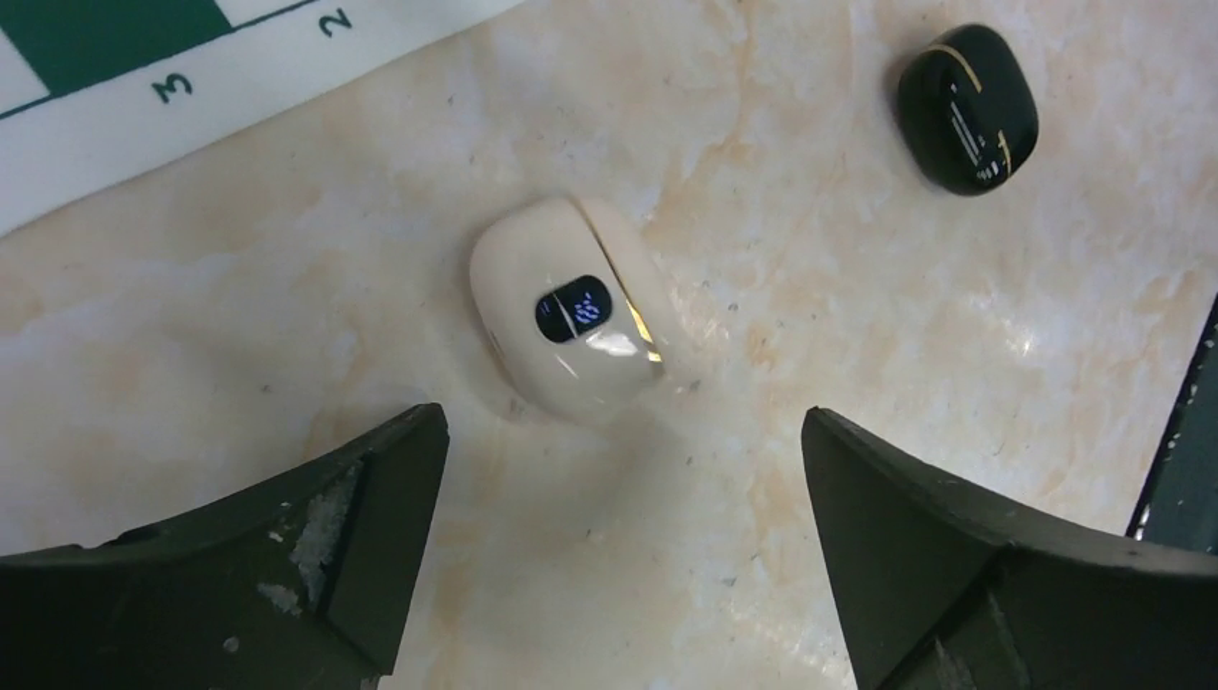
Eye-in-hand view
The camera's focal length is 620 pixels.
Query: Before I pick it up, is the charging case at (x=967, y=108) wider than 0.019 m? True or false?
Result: True.
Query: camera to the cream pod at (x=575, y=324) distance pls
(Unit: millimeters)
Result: 143 mm.
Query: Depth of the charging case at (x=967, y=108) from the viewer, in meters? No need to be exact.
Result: 0.20 m.
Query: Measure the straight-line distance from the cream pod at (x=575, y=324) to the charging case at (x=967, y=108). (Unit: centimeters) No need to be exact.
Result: 15 cm.
